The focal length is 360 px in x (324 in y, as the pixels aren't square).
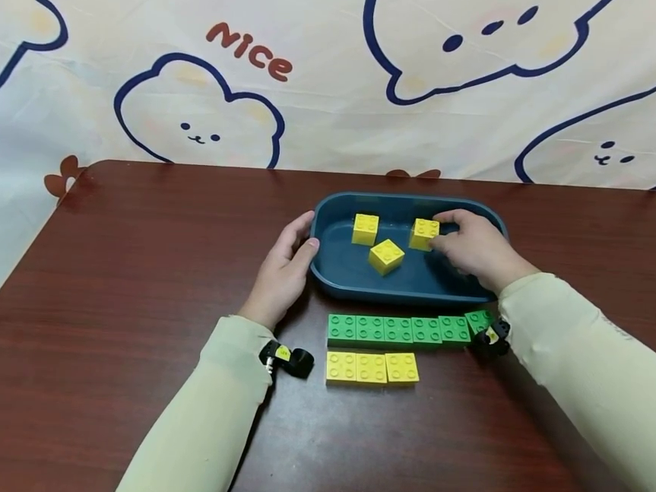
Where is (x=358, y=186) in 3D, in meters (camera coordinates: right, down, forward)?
(0.051, -0.112, 0.616)

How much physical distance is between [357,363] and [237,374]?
128mm

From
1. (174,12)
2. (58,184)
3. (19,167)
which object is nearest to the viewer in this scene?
(174,12)

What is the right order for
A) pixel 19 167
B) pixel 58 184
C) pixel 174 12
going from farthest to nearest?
pixel 58 184 → pixel 19 167 → pixel 174 12

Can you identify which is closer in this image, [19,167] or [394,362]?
[394,362]

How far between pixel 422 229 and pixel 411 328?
0.512ft

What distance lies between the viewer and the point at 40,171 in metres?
0.50

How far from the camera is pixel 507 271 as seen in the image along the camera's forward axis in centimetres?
37.5

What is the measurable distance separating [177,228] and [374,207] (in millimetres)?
300

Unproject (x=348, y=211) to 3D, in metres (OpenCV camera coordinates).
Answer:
(0.029, -0.057, 0.533)

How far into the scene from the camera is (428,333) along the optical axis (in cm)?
42.1

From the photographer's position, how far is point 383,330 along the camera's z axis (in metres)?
0.42

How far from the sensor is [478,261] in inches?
15.82

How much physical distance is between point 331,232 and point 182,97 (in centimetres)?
29.7

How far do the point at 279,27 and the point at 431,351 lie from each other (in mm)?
448

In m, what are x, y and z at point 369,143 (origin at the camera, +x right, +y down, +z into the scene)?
(0.061, -0.171, 0.546)

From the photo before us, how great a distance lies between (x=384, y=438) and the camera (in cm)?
39.4

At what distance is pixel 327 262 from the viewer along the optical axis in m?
0.50

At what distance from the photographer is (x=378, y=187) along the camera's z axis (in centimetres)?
60.6

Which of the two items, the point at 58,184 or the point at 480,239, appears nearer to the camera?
the point at 480,239

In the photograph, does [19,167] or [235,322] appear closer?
[235,322]

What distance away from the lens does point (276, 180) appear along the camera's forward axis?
622 millimetres

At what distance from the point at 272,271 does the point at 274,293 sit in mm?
29
